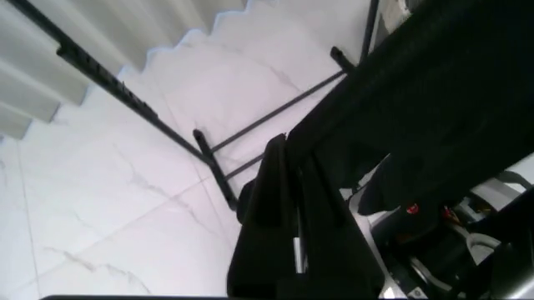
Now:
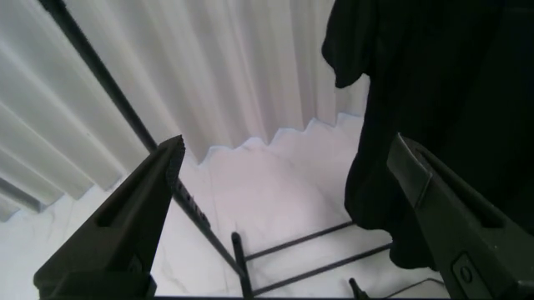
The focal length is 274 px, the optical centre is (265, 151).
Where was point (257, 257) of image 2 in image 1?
[223, 147]
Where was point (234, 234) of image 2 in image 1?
[195, 131]
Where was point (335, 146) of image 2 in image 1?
[281, 20]
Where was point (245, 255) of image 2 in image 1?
[211, 147]
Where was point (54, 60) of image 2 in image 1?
out of view
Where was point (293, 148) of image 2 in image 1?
[237, 33]
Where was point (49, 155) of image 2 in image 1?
out of view
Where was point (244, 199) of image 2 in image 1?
[197, 96]
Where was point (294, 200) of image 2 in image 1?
[248, 85]
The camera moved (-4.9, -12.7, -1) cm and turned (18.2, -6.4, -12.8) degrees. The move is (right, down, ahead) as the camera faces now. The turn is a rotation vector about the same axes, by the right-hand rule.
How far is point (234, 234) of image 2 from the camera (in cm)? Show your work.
Same point in image 1: (195, 131)
Lens distortion: small
With the camera's turn undone = (195, 131) rotated by (-18.2, 6.4, 12.8) degrees = (222, 206)
Shift in y = 206 - 234 = -28 px
Pixels from centre = 206 - 151 = 55 px
Depth = (focal length * move down - pixels from centre * move ahead) / shift = (274 * (-12.7) - 55 * (-1)) / (-28) = (-3479.8 - (-55)) / (-28) = -3424.8 / (-28) = 122.3 cm
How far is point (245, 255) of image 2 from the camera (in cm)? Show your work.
Same point in image 1: (211, 147)
Lens distortion: small
With the camera's turn undone = (211, 147) rotated by (-18.2, 6.4, 12.8) degrees = (233, 226)
Shift in y = 226 - 255 = -29 px
Pixels from centre = 226 - 151 = 75 px
Depth = (focal length * move down - pixels from centre * move ahead) / shift = (274 * (-12.7) - 75 * (-1)) / (-29) = (-3479.8 - (-75)) / (-29) = -3404.8 / (-29) = 117.4 cm
